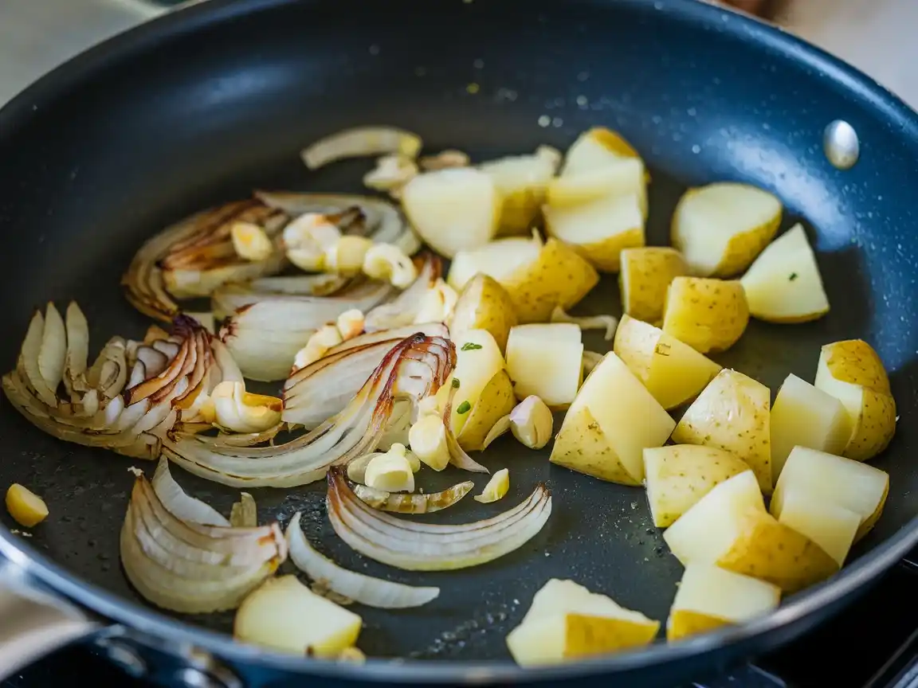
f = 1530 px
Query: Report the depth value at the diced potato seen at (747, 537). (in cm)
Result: 37.8
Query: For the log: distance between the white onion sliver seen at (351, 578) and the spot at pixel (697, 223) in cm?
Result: 17.1
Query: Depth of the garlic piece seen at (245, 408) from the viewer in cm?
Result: 42.2
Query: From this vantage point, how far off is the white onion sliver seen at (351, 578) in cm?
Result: 38.9
